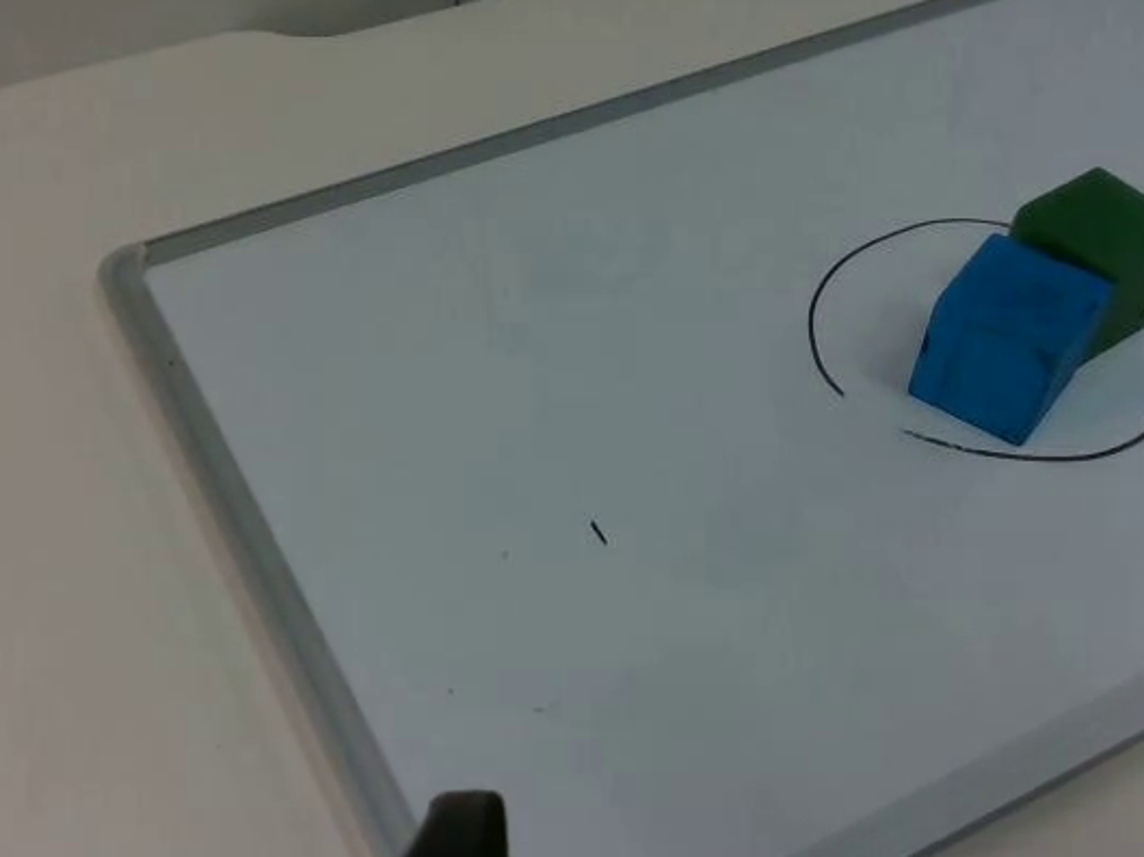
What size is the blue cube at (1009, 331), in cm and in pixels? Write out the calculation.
True size ≈ 6.6 cm
Opposite edges: (967, 420), (1045, 256)
Apparent size = sqrt((1045 - 967)^2 + (420 - 256)^2) = 182 px
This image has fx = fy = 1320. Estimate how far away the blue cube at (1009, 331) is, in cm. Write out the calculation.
Depth = focal length * true size / apparent size = 1320 * 6.6 / 182 = 47.9 cm
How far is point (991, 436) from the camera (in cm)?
51.5
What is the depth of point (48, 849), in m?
0.410
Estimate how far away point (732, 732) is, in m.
0.433
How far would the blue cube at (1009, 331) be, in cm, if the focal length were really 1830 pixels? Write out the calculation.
Depth = focal length * true size / apparent size = 1830 * 6.6 / 182 = 66.4 cm
